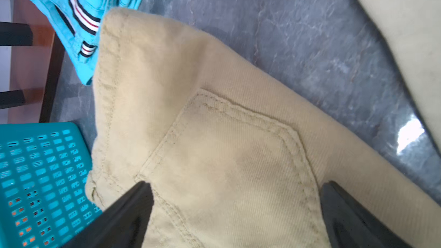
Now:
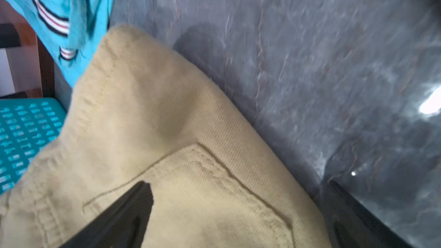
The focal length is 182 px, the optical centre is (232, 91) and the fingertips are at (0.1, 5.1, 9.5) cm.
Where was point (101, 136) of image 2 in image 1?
[126, 116]
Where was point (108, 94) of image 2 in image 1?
[123, 72]
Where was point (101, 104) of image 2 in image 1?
[119, 85]
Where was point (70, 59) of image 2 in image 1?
[89, 56]
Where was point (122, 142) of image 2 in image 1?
[142, 109]
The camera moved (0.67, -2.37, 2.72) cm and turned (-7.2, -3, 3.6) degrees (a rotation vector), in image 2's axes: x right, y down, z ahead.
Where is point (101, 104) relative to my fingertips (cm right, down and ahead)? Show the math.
Match in image 1: (119, 85)
Lens distortion: small
With the camera's turn undone = (119, 85) rotated by (7.2, 3, -3.6) degrees = (130, 69)
Shift in y = 69 − 104 = -35 px
Pixels from centre = 69 − 91 = -22 px
Depth = (focal length × move down − pixels from centre × move ahead) ÷ shift = (182 × (-2.37) − (-22) × 2.72) ÷ (-35) = (-431.34 − (-59.84)) ÷ (-35) = -371.5 ÷ (-35) = 10.6 cm
Right of the camera = (x − centre x) × depth ÷ focal length = (101 − 232) × 10.6 ÷ 182 = -7.6 cm
Down from the camera = (y − centre y) × depth ÷ focal length = (104 − 91) × 10.6 ÷ 182 = 0.8 cm
Offset = (right, down, depth) − fingertips = (-7.6, 0.8, 10.6) − (0.1, 5.1, 9.5) = (-7.7, -4.3, 1.1) cm
Would closing now pinch that exact spot? no
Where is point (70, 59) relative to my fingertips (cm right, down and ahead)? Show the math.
Match in image 1: (89, 56)
Lens distortion: small
With the camera's turn undone = (89, 56) rotated by (7.2, 3, -3.6) degrees = (97, 42)
Shift in x = 97 − 70 = 27 px
Pixels from centre = 97 − 232 = -135 px
Depth = (focal length × move right − pixels from centre × move ahead) ÷ shift = (182 × 0.67 − (-135) × 2.72) ÷ 27 = (121.94 − (-367.2)) ÷ 27 = 489.14 ÷ 27 = 18.1 cm
Right of the camera ≈ -16.1 cm
Down from the camera ≈ -3.0 cm
Offset = (right, down, depth) − fingertips = (-16.1, -3.0, 18.1) − (0.1, 5.1, 9.5) = (-16.2, -8.1, 8.6) cm
Would closing now pinch that exact spot? no
